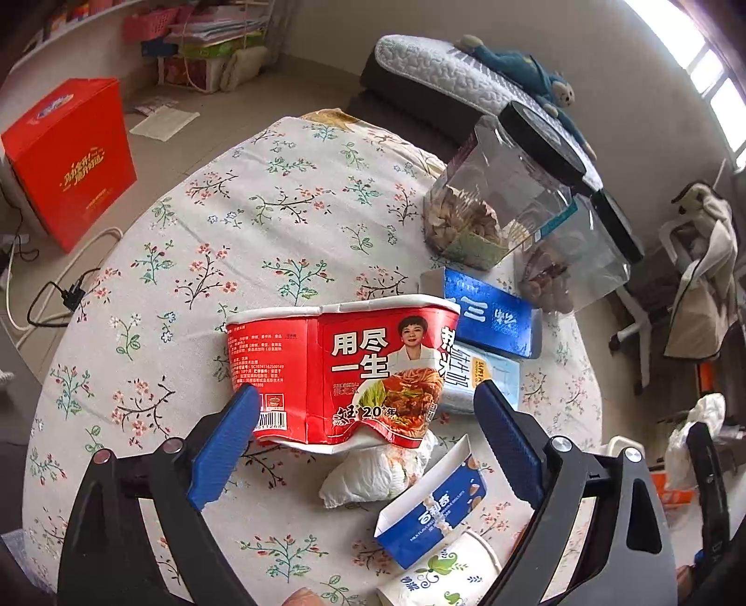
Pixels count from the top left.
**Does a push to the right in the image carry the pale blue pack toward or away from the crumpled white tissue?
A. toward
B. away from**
B

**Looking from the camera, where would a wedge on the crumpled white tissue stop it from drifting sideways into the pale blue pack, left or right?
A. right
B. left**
A

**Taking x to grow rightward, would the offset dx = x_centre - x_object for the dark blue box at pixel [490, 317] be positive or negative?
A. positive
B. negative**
B

